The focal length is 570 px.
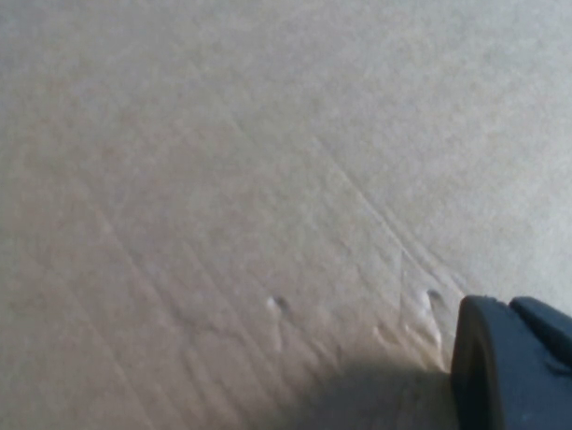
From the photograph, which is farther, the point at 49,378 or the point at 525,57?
the point at 525,57

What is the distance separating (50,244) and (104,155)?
0.020 m

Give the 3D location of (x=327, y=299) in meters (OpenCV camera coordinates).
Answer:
(0.007, 0.015, 0.100)

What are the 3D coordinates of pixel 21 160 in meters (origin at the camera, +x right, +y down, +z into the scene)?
(-0.046, -0.009, 0.100)

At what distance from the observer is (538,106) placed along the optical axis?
137 mm

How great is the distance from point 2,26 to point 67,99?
0.074 ft

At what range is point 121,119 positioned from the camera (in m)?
0.109

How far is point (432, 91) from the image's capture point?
0.133 m

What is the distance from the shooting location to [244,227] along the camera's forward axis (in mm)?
103

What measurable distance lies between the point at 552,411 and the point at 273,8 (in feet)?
0.334

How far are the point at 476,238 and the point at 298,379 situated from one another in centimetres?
4.8

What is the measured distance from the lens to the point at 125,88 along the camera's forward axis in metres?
0.113

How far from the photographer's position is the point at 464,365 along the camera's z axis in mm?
102

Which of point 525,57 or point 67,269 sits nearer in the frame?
point 67,269

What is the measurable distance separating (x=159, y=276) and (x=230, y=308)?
0.013 m

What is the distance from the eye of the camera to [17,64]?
0.110 meters

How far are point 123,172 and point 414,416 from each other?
0.066m

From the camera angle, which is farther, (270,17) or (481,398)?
(270,17)

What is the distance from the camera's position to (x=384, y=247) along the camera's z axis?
0.108 metres

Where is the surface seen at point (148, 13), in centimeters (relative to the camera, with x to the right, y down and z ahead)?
(-3.0, -4.3, 12.4)

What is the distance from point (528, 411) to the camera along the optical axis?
76 mm
